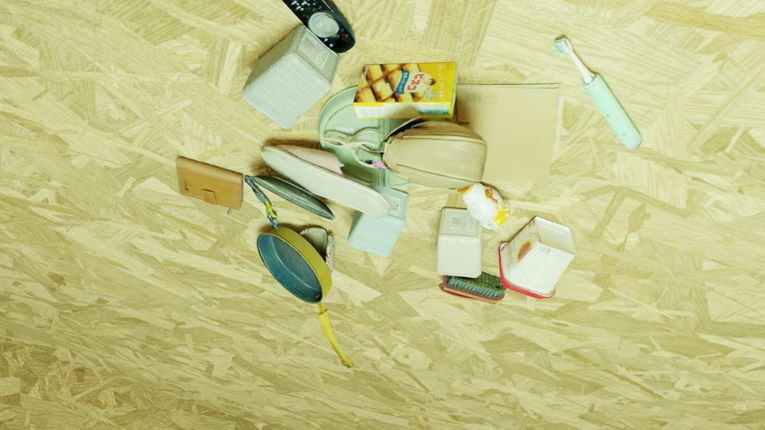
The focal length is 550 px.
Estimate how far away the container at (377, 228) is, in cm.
104.6
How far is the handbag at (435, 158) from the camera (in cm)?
79.0
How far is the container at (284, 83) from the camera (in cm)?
80.2
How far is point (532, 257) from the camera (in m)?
0.980
